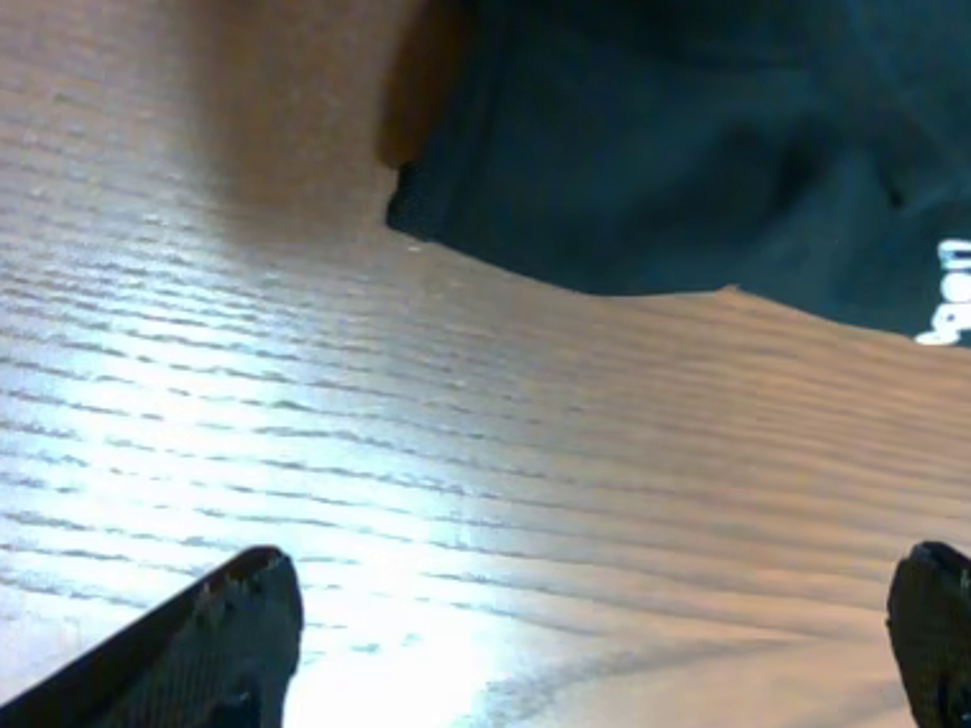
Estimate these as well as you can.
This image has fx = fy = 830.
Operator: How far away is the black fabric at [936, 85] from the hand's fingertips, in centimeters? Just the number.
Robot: 16.7
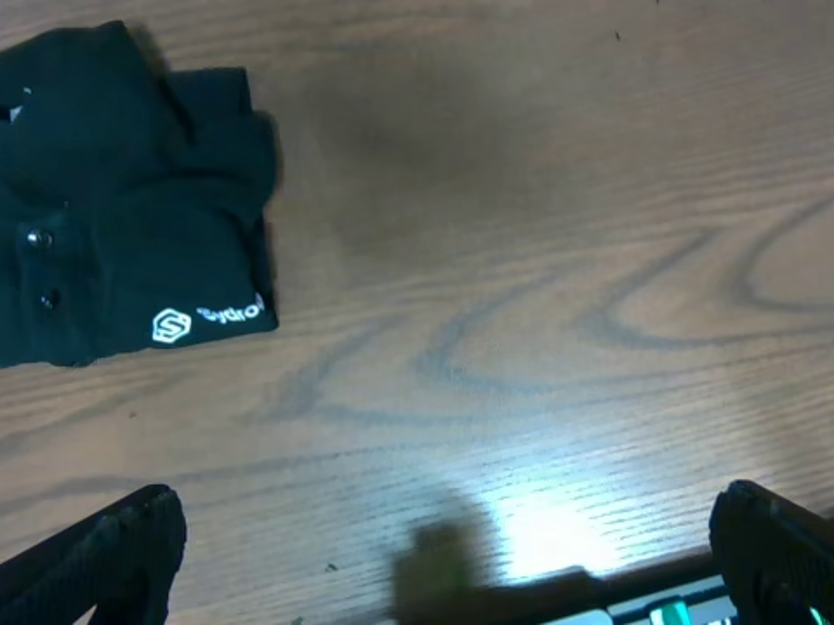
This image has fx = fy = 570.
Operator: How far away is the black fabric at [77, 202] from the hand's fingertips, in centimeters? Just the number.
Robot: 33.2
